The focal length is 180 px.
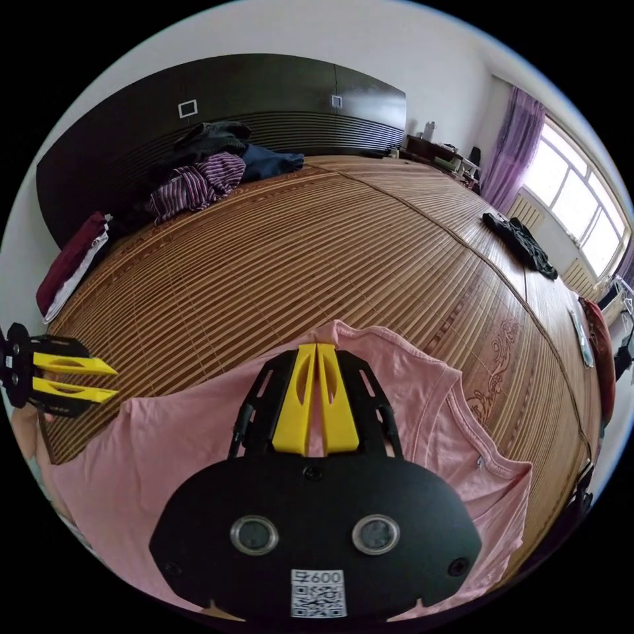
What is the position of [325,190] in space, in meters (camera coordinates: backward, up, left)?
(-0.438, 0.373, -0.029)

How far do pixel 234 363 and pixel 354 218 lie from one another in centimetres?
37.1

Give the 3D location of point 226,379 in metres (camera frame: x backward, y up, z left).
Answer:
(-0.184, -0.059, 0.096)

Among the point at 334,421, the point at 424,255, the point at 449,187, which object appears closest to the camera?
the point at 334,421

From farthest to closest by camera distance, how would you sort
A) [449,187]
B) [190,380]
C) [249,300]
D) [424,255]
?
[449,187]
[424,255]
[249,300]
[190,380]

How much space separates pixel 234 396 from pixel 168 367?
109mm

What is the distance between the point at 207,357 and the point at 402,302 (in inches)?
11.01

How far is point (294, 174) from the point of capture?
20.01 inches

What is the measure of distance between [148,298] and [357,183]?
639mm

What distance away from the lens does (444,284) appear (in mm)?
286

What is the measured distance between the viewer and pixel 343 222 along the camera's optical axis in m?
0.355

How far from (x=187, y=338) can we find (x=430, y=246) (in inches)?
18.87

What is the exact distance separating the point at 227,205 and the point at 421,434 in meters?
0.595

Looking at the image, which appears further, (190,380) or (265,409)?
(190,380)

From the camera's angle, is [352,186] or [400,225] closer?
[400,225]

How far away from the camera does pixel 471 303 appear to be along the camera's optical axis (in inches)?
10.57

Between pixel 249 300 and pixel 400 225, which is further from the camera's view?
pixel 400 225

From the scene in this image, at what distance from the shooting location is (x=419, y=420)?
0.585 feet

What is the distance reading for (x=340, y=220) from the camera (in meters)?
0.358

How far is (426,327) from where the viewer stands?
0.240 metres

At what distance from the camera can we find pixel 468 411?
17.7 centimetres

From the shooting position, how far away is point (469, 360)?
0.217 metres

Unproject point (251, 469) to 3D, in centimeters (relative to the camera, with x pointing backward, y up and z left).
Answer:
(-4.4, -4.3, 1.9)
